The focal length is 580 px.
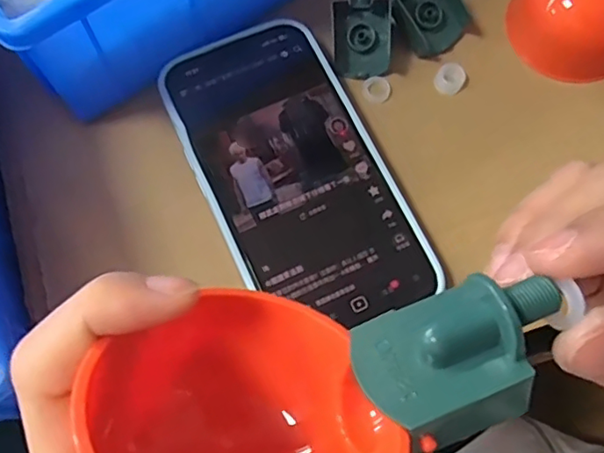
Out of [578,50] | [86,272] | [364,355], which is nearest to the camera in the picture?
[364,355]

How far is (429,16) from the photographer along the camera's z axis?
0.898 feet

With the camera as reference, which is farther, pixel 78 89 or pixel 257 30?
pixel 257 30

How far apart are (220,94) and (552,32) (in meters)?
0.154

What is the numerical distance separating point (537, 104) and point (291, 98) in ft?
0.385

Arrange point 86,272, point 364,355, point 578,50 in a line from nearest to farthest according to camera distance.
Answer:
point 364,355 < point 86,272 < point 578,50

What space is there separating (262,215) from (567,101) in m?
0.155

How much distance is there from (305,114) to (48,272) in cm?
12.8

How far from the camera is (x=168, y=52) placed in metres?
0.256

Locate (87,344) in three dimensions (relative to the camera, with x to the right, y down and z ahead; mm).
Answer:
(-41, 23, 111)

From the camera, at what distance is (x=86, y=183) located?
0.838 feet

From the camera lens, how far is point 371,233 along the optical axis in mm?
241

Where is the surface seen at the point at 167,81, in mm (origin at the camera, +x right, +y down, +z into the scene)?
(-61, -65, 260)

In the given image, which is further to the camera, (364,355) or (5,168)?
(5,168)

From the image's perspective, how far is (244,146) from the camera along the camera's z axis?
25.1 centimetres

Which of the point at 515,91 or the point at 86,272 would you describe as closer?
the point at 86,272

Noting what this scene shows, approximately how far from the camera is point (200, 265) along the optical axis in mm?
239

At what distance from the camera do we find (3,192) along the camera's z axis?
25.8 centimetres

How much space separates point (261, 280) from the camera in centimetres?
23.2

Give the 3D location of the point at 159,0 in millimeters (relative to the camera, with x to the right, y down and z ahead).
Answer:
(-56, -89, 228)

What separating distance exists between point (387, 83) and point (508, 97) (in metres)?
0.058

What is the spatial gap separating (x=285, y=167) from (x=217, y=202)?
0.033 metres

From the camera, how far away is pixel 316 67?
0.863 ft
